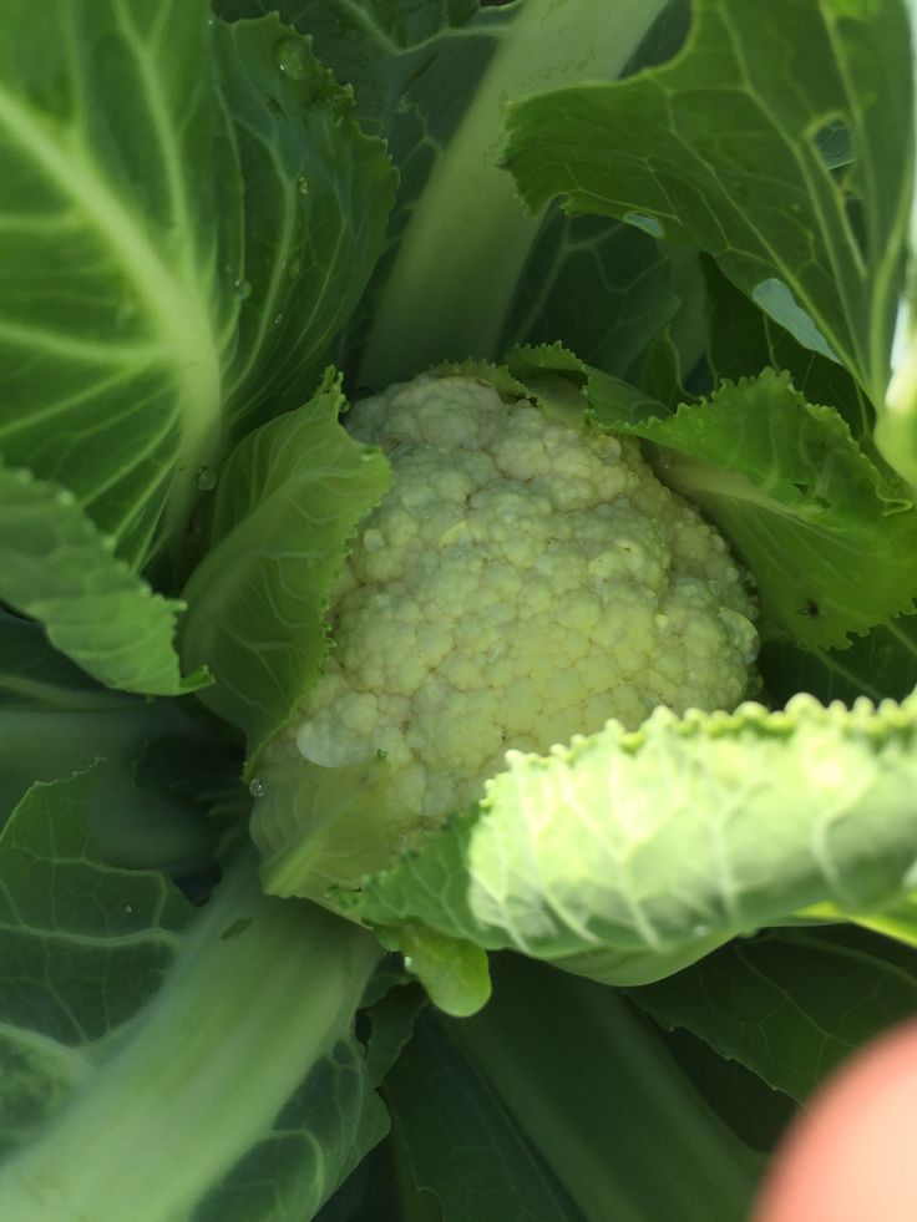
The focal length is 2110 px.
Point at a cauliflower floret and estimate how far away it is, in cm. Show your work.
Pixel: (512, 598)
Edges: (299, 714), (699, 516)
Apparent size = √((699 - 299)² + (714 - 516)²) = 446 px
Actual size ≈ 9.8 cm
Distance = focal length × actual size / apparent size = 2110 × 9.8 / 446 = 46.4 cm
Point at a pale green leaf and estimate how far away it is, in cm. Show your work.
Pixel: (277, 563)
Edges: (251, 761), (329, 373)
Apparent size = √((329 - 251)² + (761 - 373)²) = 396 px
Actual size ≈ 8.3 cm
Distance = focal length × actual size / apparent size = 2110 × 8.3 / 396 = 44.2 cm
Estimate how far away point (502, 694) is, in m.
0.454
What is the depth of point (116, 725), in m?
0.503
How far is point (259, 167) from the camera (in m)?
0.424
